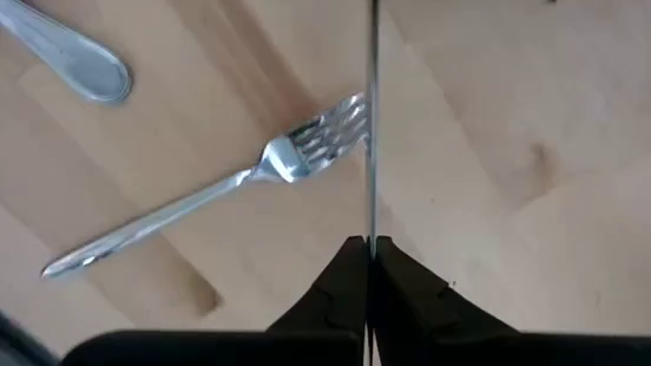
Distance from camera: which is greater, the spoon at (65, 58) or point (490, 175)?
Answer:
point (490, 175)
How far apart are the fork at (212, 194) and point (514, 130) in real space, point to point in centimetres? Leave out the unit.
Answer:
13.9
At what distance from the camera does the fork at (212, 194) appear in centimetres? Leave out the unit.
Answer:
17.1
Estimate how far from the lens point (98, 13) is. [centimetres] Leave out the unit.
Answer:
14.7
